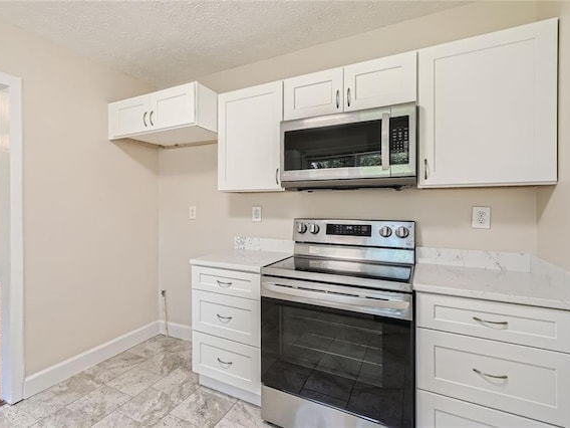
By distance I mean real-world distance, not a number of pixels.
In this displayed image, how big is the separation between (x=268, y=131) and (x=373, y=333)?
53.0 inches

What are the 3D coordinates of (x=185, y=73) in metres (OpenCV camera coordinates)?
(-0.86, -1.21, 2.61)

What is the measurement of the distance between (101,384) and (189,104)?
2.00 meters

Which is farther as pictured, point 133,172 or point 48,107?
point 133,172

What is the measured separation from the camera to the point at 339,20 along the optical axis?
1874 mm

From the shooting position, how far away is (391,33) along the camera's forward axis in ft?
6.32

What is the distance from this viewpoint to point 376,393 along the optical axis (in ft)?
4.57

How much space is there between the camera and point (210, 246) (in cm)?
264

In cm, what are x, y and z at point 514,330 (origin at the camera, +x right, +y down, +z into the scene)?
(92, 47, 119)

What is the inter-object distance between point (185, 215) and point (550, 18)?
2.73 m

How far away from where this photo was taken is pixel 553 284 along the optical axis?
132cm

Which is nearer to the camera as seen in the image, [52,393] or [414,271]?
[414,271]

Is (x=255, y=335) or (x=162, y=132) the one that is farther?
(x=162, y=132)

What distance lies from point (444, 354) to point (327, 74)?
5.20 ft

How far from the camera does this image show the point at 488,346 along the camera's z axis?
1.23 meters

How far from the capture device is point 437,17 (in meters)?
1.80

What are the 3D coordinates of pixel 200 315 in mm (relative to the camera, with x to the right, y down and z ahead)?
(-557, 671, 1993)

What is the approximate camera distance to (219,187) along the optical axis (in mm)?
2168

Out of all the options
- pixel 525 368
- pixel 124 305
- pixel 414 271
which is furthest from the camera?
pixel 124 305

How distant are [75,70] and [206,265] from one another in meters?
1.74

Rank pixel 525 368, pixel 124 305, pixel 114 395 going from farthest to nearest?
pixel 124 305
pixel 114 395
pixel 525 368

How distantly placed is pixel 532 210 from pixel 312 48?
5.71 ft

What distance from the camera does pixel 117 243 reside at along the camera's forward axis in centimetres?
257
